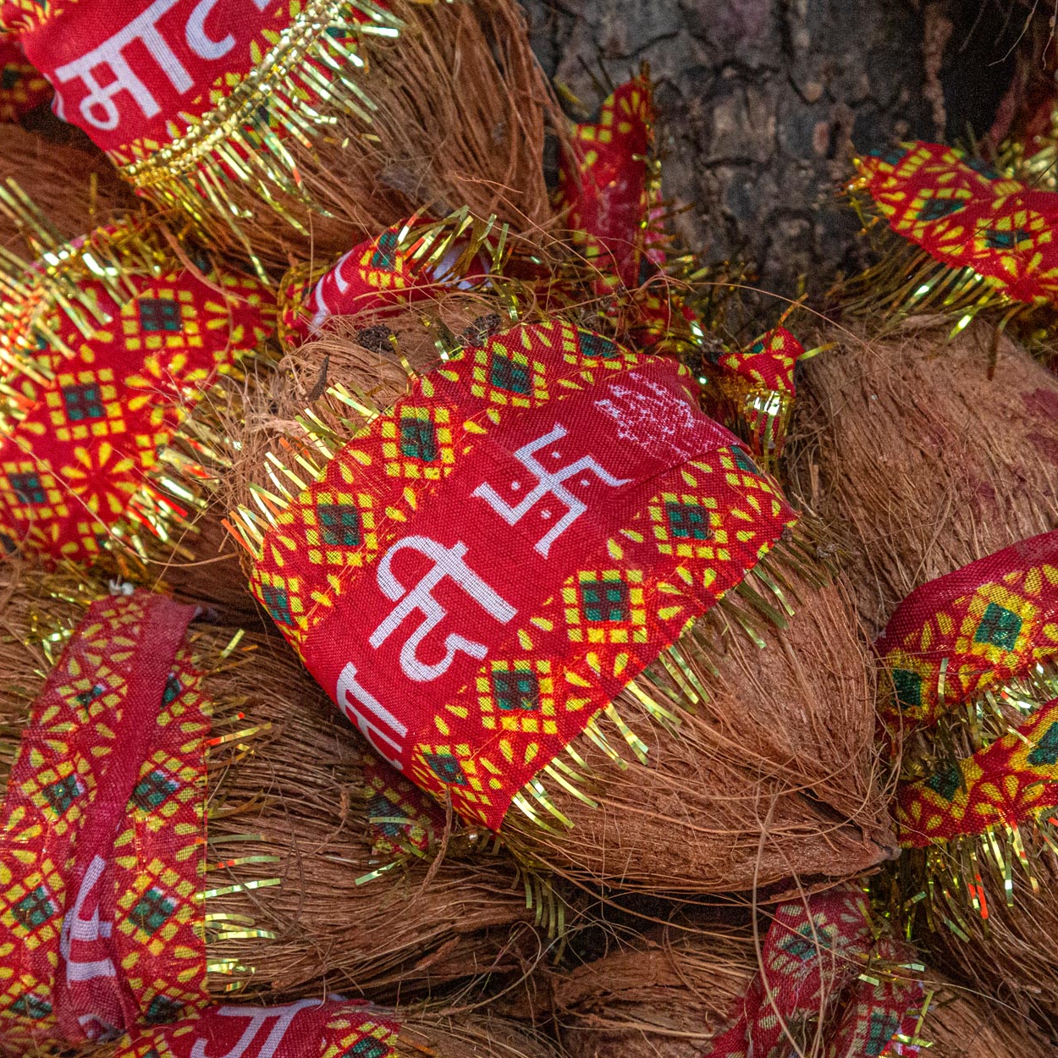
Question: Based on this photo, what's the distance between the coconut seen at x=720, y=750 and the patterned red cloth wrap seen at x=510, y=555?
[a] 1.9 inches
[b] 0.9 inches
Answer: [a] 1.9 inches

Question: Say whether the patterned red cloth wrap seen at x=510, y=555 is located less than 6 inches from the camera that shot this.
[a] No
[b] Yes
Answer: [a] No

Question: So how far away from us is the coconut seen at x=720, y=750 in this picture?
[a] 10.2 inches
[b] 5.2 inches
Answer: [a] 10.2 inches

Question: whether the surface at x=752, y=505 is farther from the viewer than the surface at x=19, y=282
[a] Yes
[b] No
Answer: [b] No

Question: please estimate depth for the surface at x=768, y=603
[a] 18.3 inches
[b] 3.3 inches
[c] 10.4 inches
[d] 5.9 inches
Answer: [c] 10.4 inches

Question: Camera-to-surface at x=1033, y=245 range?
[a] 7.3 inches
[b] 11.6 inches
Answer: [b] 11.6 inches

